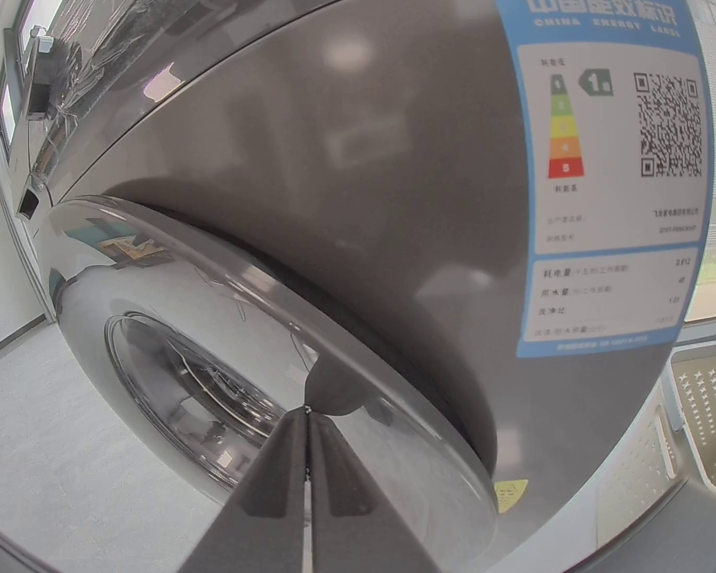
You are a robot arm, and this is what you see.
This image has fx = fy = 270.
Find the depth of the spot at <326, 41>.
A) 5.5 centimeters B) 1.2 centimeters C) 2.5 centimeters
A
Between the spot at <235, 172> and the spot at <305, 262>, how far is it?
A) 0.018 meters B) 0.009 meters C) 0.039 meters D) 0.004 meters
C
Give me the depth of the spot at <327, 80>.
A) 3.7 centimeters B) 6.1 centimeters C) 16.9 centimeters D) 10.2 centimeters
B
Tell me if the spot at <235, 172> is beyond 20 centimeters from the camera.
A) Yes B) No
B
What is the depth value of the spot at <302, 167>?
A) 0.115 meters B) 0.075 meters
B
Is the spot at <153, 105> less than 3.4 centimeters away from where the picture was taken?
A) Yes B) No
B
